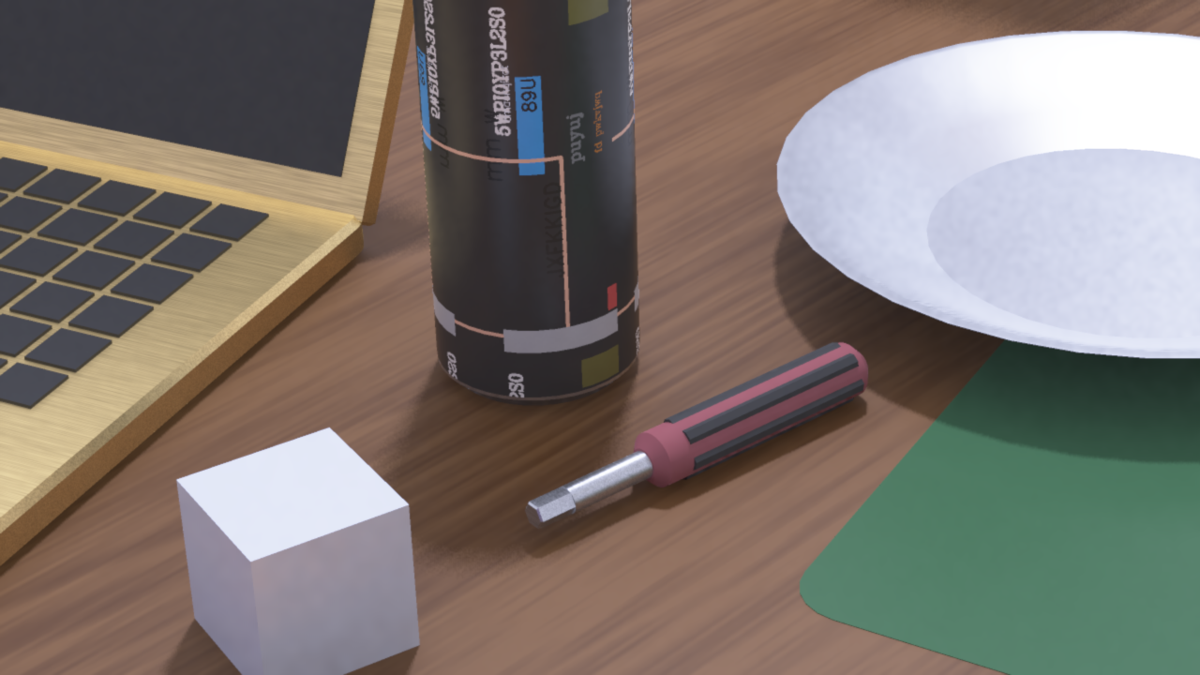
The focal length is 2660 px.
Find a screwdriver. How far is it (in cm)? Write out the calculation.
Pixel: (718, 428)
Edges: (683, 410), (710, 468)
Span in the image = sqrt((710 - 683)^2 + (468 - 410)^2) = 64 px
Physical span ≈ 1.5 cm
Depth = focal length * physical span / span in the image = 2660 * 1.5 / 64 = 62.3 cm
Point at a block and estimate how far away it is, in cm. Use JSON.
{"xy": [300, 560], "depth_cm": 56.6}
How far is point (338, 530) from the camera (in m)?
0.568
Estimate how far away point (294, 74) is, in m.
0.756
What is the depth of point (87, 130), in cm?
78.3
